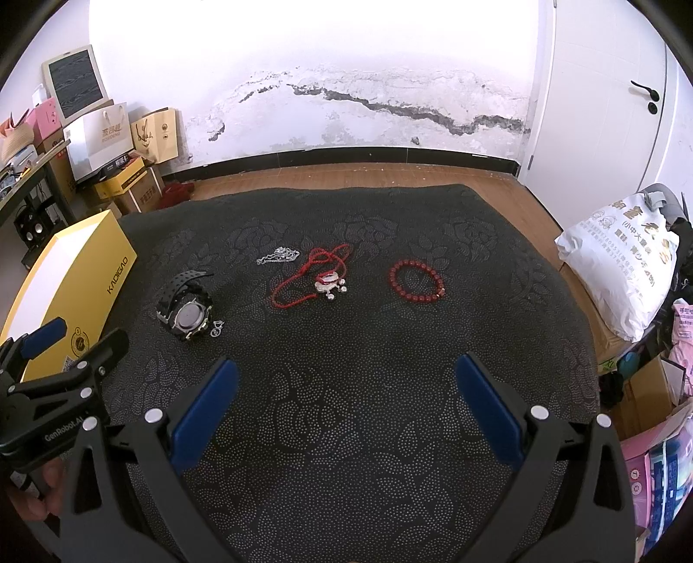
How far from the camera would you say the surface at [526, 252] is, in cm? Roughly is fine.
35 cm
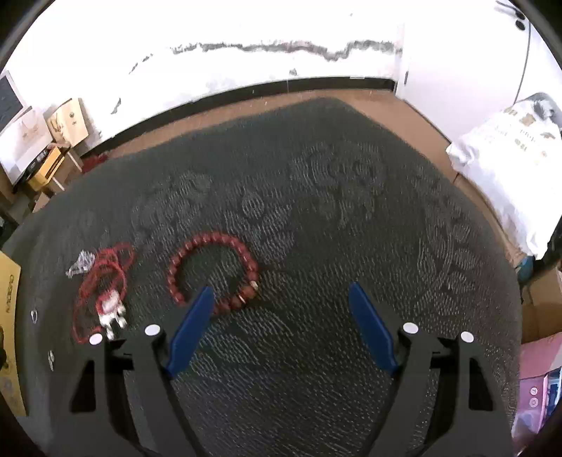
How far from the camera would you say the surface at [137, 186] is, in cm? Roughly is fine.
20 cm
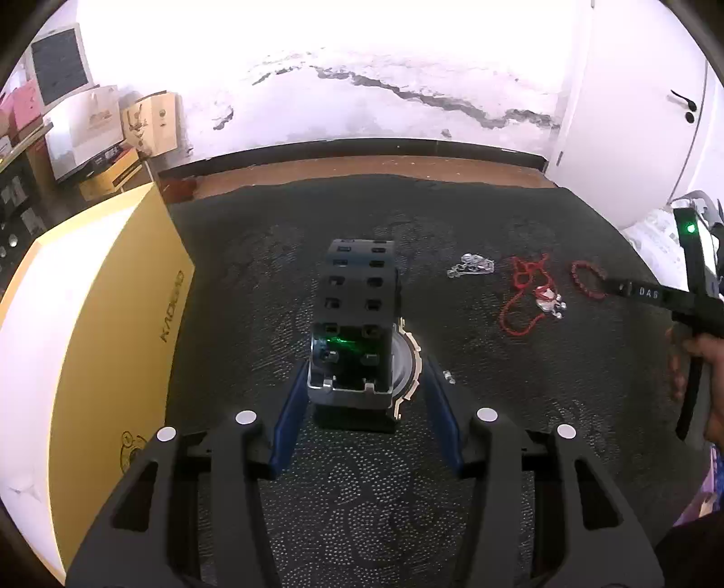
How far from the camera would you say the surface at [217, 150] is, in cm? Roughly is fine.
126 cm
